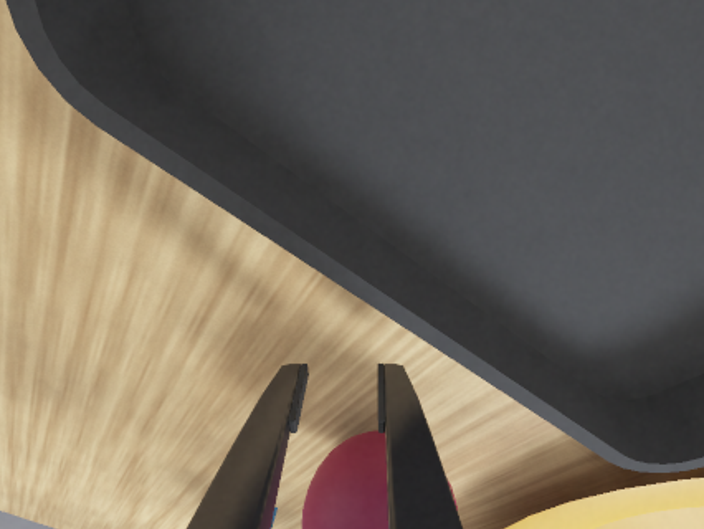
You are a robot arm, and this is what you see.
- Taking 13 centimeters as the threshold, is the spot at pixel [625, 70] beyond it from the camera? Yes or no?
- No
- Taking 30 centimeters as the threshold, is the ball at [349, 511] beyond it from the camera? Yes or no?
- No
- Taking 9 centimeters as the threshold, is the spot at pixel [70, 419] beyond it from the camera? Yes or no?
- Yes
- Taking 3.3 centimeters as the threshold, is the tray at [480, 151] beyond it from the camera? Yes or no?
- Yes
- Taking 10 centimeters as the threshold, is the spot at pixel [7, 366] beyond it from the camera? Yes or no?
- Yes
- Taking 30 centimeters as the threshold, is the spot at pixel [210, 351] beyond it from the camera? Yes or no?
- No
